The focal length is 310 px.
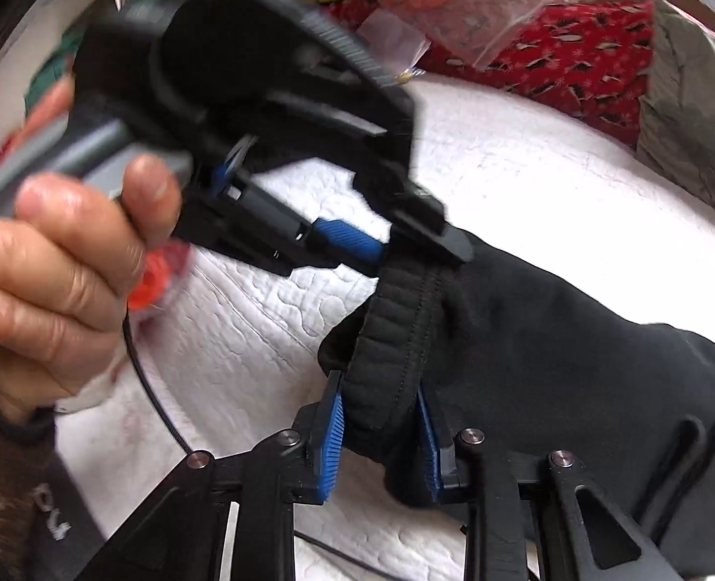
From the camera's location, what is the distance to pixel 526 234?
0.21 m

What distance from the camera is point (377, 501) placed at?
14.1 centimetres

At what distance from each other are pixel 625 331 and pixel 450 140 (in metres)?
0.27

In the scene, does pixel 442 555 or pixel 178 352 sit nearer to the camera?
pixel 442 555

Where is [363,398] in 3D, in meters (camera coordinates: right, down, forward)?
(0.002, 0.040, 0.107)

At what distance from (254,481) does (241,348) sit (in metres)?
0.16

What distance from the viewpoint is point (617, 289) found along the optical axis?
16.5 cm

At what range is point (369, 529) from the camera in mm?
133

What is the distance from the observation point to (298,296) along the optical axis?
21.4 cm

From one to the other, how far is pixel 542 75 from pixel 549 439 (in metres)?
0.55

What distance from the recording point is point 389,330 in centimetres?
11.3

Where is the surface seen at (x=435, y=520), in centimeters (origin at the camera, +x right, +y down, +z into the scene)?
(4.0, 12.6, 12.7)

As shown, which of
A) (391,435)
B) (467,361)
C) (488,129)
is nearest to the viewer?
(391,435)

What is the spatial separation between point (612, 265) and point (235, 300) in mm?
305

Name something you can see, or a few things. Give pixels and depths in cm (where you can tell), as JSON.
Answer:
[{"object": "black cable", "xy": [145, 381]}, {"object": "black pants", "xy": [543, 336], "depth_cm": 14.2}, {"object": "red blanket", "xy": [577, 54]}, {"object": "white quilted bed", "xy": [517, 169], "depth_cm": 26.1}, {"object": "ribbed waistband", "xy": [398, 336], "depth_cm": 11.2}, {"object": "clear plastic bag", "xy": [478, 4]}]

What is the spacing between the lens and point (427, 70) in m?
0.48

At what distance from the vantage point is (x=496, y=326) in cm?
14.6

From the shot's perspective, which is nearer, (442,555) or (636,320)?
(442,555)
